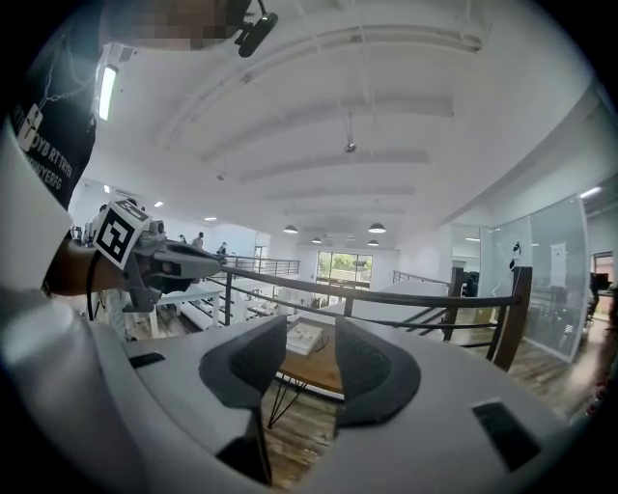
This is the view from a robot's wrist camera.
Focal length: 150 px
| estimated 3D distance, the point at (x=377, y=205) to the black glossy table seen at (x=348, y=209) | Not in view. |
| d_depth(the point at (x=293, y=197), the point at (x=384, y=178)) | 1.58 meters. |
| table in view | Yes. |
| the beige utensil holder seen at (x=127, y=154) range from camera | Not found. |
